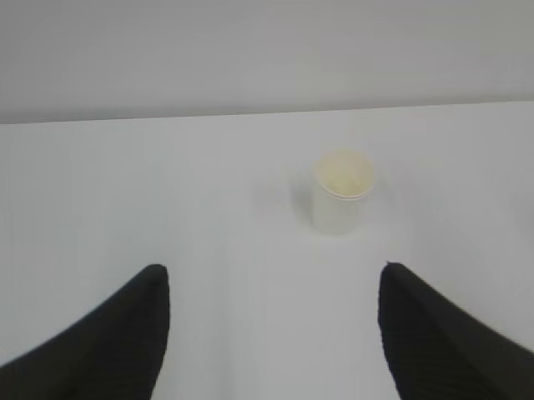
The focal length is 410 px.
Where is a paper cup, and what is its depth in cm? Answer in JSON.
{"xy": [344, 174], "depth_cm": 46.0}
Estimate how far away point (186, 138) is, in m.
0.59
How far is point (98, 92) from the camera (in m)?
0.61
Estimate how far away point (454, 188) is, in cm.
54.3
